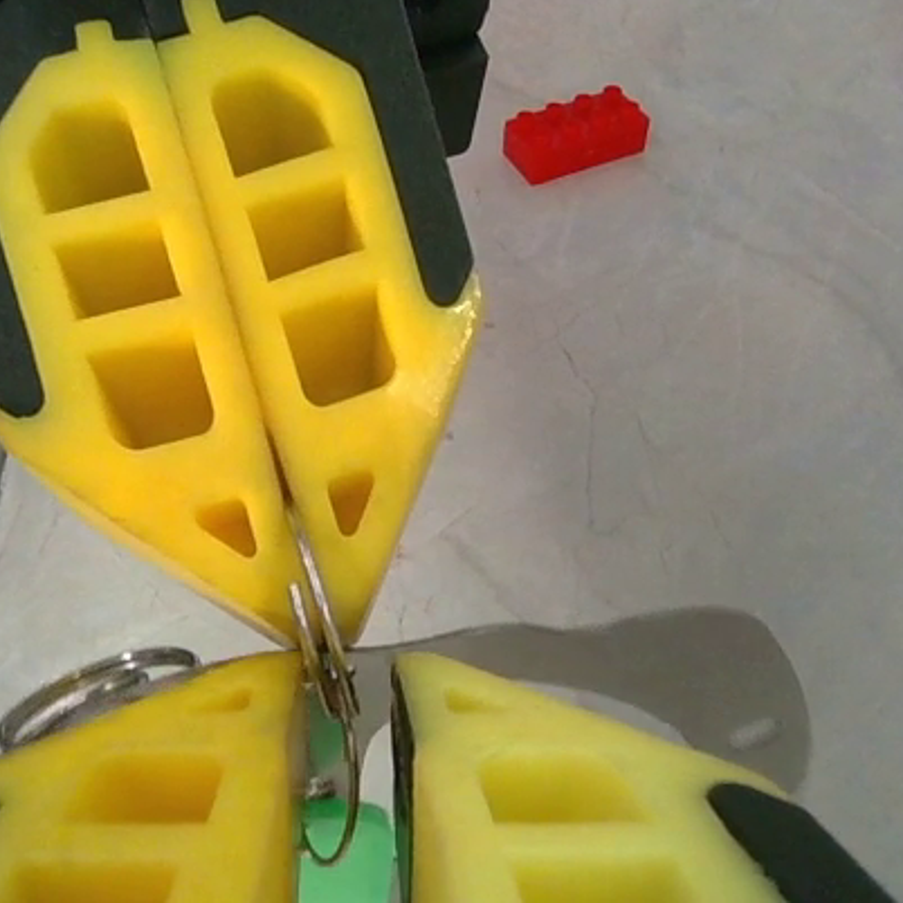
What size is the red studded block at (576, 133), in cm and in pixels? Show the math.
True span ≈ 6.9 cm
Opposite edges: (505, 156), (642, 113)
Apparent span = √((642 − 505)² + (156 − 113)²) = 144 px
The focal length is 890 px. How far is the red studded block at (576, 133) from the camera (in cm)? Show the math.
Distance = focal length × true span / apparent span = 890 × 6.9 / 144 = 42.6 cm
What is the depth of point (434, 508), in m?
0.32
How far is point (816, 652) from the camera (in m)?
0.27
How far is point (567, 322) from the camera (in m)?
0.37
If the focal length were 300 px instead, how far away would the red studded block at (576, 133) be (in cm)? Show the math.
Distance = focal length × true span / apparent span = 300 × 6.9 / 144 = 14.4 cm
